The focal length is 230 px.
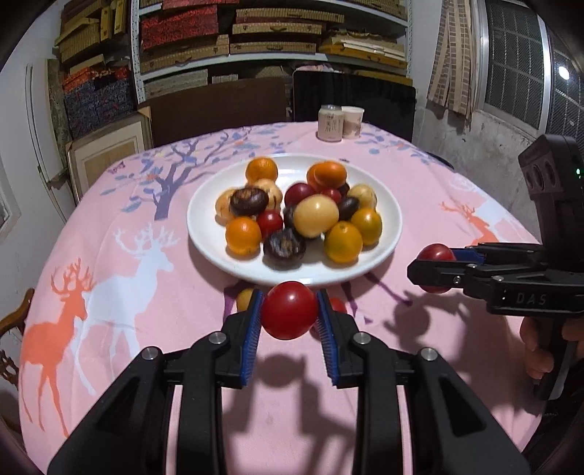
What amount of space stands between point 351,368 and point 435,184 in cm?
42.7

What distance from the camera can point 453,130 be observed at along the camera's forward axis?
1.149 metres

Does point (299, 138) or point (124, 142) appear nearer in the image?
point (299, 138)

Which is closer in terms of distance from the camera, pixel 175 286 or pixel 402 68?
pixel 175 286

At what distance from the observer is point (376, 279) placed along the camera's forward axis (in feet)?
0.706

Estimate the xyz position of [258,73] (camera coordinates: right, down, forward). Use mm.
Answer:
(-186, -1048, 1117)

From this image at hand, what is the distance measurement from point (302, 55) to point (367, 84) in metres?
0.468

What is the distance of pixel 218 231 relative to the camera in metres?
0.254

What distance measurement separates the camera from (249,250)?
0.711 ft

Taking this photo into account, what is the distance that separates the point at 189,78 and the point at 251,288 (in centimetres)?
137.8

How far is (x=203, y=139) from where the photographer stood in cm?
54.9

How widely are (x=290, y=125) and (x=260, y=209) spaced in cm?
50.2

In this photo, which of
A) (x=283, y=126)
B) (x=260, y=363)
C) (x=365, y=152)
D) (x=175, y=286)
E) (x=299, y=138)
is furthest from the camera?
(x=283, y=126)

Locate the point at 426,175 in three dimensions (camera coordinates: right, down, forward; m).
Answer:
(0.283, -0.134, 0.387)

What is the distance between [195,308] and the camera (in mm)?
188

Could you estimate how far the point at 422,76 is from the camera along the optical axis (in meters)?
1.167

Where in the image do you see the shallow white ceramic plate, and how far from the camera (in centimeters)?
(204, 234), 23.2 centimeters

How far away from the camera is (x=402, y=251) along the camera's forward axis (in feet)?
0.799
